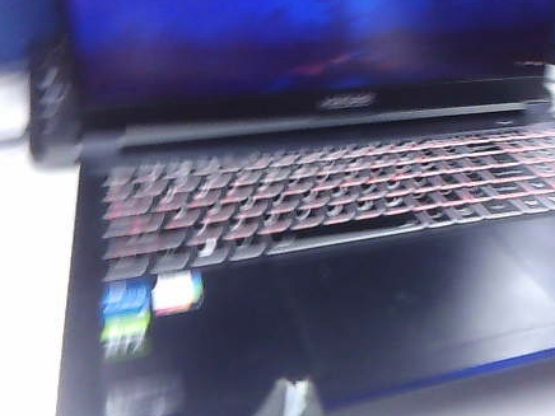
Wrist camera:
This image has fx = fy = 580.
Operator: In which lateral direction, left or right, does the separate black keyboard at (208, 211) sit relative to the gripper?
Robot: left
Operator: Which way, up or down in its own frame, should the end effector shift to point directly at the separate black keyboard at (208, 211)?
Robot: down
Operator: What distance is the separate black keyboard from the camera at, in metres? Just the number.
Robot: 0.319
